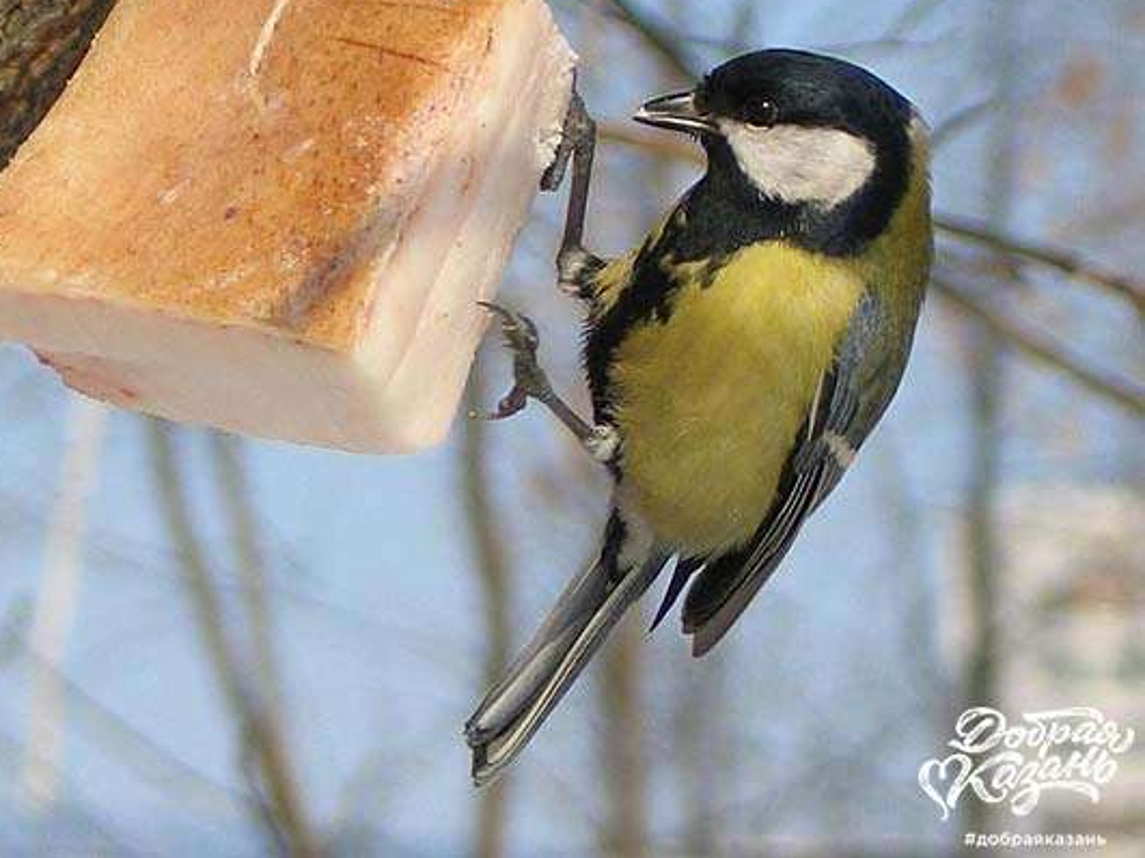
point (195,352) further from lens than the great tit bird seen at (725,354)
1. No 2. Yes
1
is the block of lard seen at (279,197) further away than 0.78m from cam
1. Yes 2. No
2
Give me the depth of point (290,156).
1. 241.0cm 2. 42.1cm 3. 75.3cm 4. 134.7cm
2
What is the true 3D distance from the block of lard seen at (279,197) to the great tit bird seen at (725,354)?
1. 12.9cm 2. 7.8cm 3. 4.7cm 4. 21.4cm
1
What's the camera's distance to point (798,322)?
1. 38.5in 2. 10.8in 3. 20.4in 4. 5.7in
3
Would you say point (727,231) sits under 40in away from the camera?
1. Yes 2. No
1
